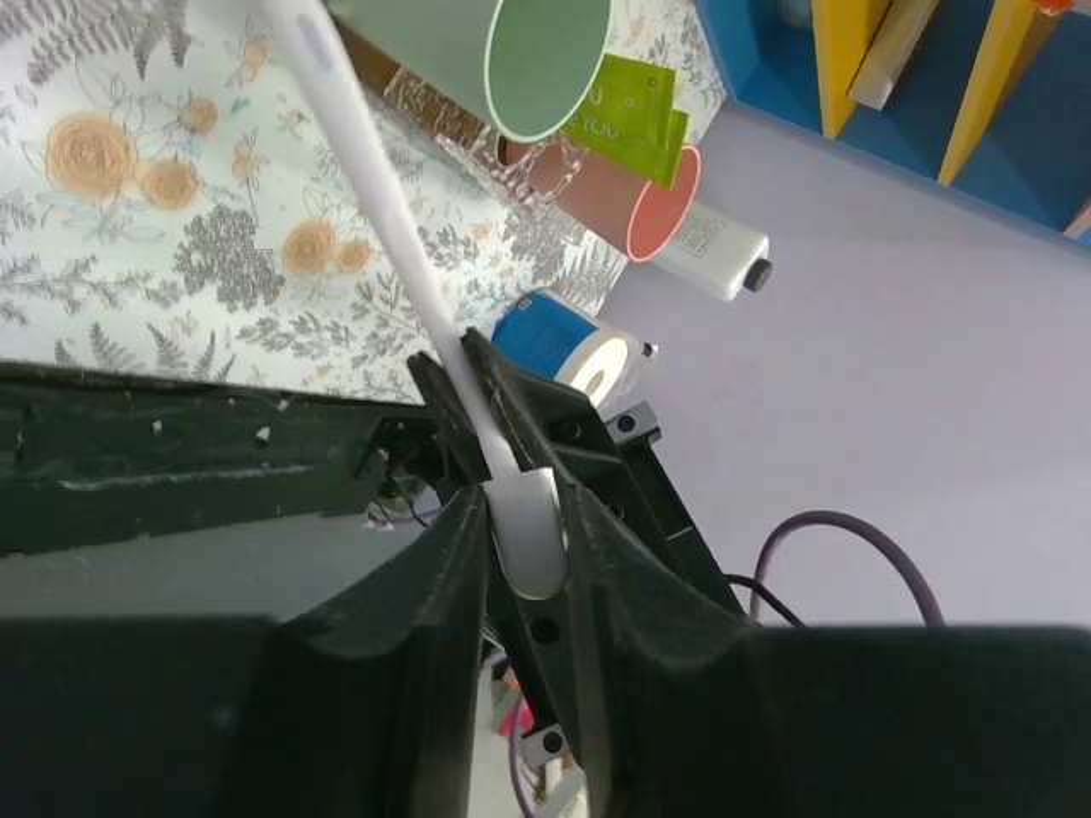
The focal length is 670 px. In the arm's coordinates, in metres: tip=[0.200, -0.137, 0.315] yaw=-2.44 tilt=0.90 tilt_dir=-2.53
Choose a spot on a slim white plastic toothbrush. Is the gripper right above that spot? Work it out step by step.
Slim white plastic toothbrush: at (524, 512)
Going straight down, the gripper lands at: (470, 456)
Gap right in the picture: about -0.006 m (as if seen from straight overhead; perspective puts the point's pixel right of the landing spot)
Gap up in the picture: about 0.007 m (as if seen from straight overhead; perspective puts the point's pixel below the landing spot)
Picture right, in the arm's axes = (cos(yaw), sin(yaw)) = (cos(-2.44), sin(-2.44)) = (-0.764, -0.645)
Picture up, in the arm's axes = (-sin(yaw), cos(yaw)) = (0.645, -0.764)
Move = gap right * picture right + gap up * picture up = -0.006 * (-0.764, -0.645) + 0.007 * (0.645, -0.764) = (0.009, -0.001) m
Goal = tip + move = (0.200, -0.137) + (0.009, -0.001) = (0.209, -0.138) m
Distance to move = sqrt(0.009^2 + (-0.001)^2) = 0.009 m
Lined up (within 0.02 m)? 0.009 < 0.02, so yes
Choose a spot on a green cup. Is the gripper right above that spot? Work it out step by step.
Green cup: at (517, 60)
Going straight down, the gripper lands at: (470, 456)
Gap right in the picture: about 0.203 m
Gap up in the picture: about -0.034 m (as if seen from straight overhead; perspective puts the point's pixel above the landing spot)
Picture right, in the arm's axes = (cos(yaw), sin(yaw)) = (cos(-2.44), sin(-2.44)) = (-0.764, -0.645)
Picture up, in the arm's axes = (-sin(yaw), cos(yaw)) = (0.645, -0.764)
Move = gap right * picture right + gap up * picture up = 0.203 * (-0.764, -0.645) + (-0.034) * (0.645, -0.764) = (-0.177, -0.105) m
Goal = tip + move = (0.200, -0.137) + (-0.177, -0.105) = (0.023, -0.242) m
Distance to move = sqrt((-0.177)^2 + (-0.105)^2) = 0.206 m
Lined up (within 0.02 m)? 0.206 >= 0.02, so no
